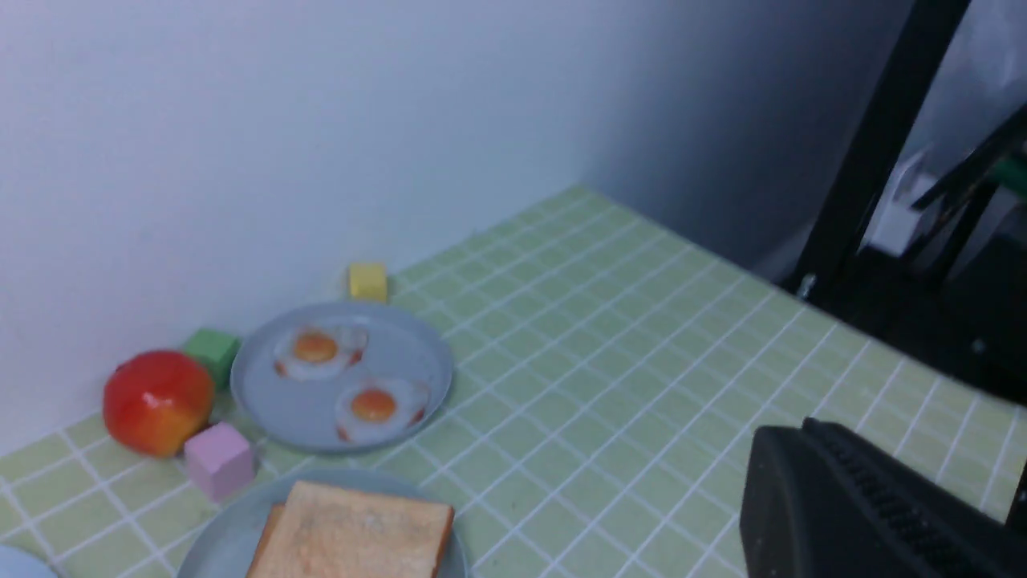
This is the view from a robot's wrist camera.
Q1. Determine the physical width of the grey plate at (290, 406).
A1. 190 millimeters

